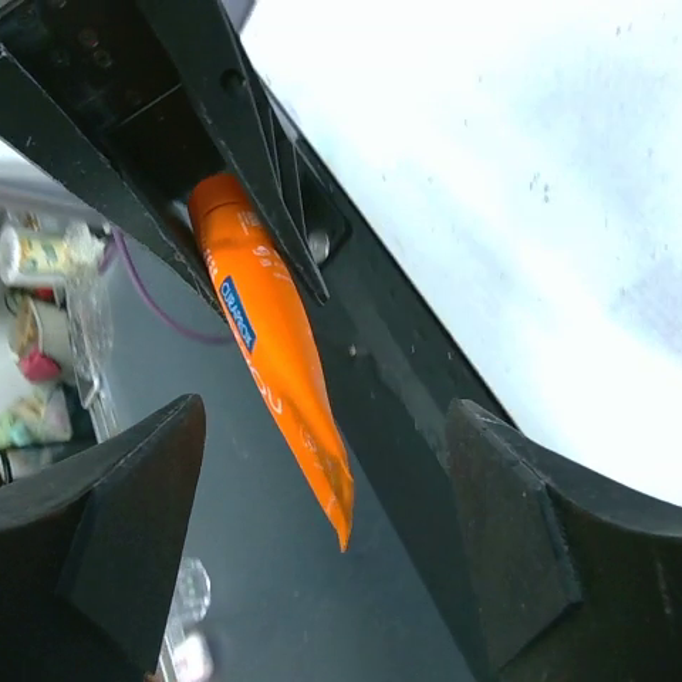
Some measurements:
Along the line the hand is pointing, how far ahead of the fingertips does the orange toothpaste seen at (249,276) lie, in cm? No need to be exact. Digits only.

5

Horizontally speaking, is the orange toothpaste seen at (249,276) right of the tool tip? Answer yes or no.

no

